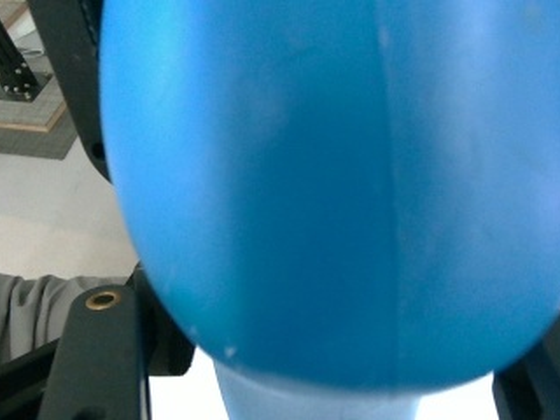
I'm trying to tell which is farther from the camera, the surface at (244,282) or the surface at (58,195). the surface at (58,195)
I'm trying to tell which is farther from the camera, the surface at (30,265) or the surface at (256,140). the surface at (30,265)
How far do you reckon the surface at (58,195) is from the surface at (256,140)? In mm, please. 1296 millimeters
Distance of the surface at (335,242) from the lens? In mm, please. 51 millimeters
Estimate how far from the lens the surface at (233,280) is. In mm, please. 54 millimeters
